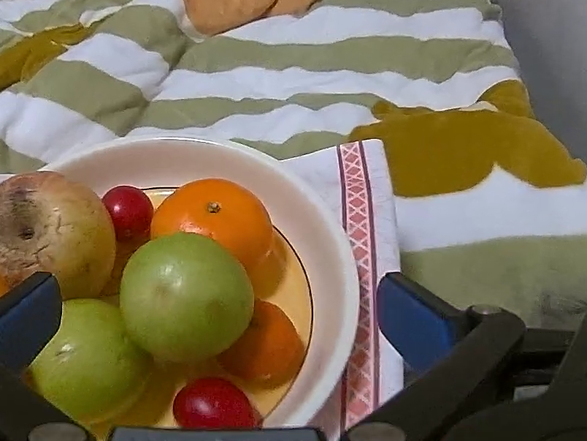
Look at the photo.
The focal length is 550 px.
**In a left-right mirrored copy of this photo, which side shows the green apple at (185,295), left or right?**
right

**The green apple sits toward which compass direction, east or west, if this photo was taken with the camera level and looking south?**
east

